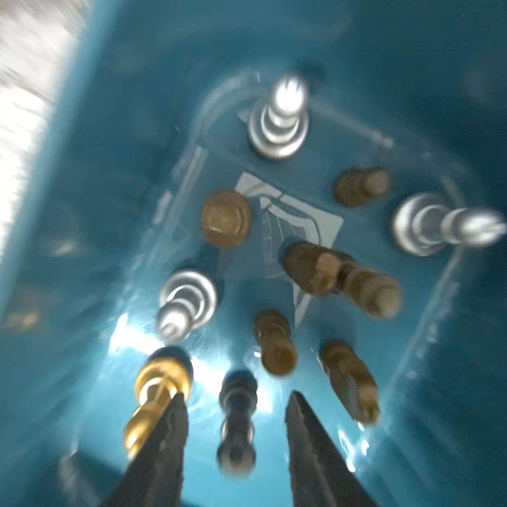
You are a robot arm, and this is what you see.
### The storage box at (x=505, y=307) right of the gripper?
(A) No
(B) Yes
B

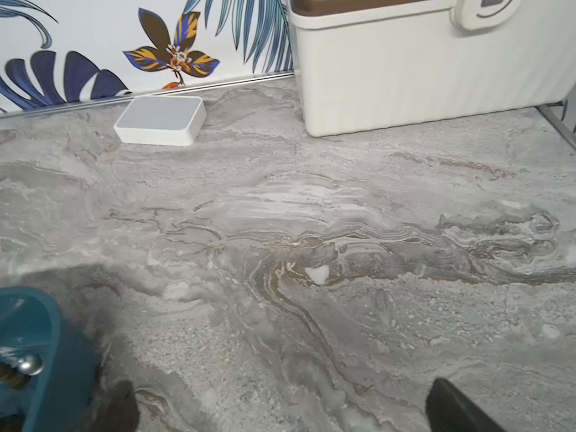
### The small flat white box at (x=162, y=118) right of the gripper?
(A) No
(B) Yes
A

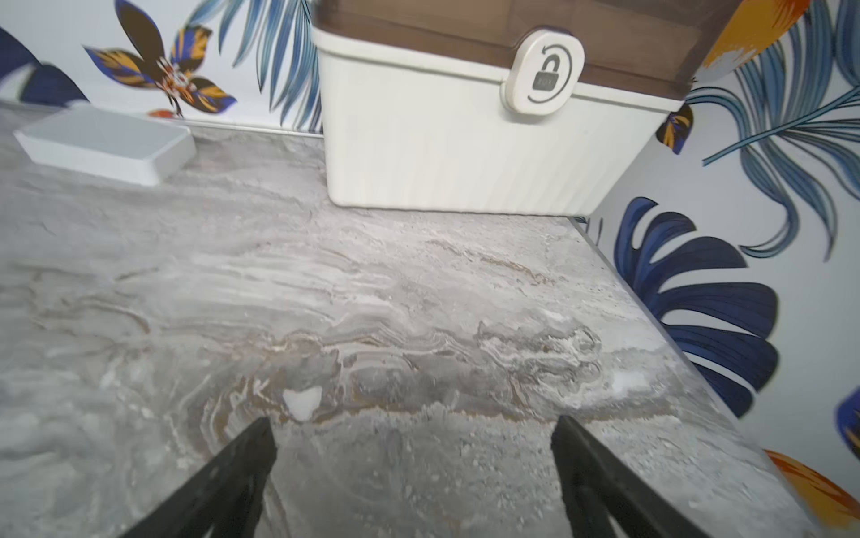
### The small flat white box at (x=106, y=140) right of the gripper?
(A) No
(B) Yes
A

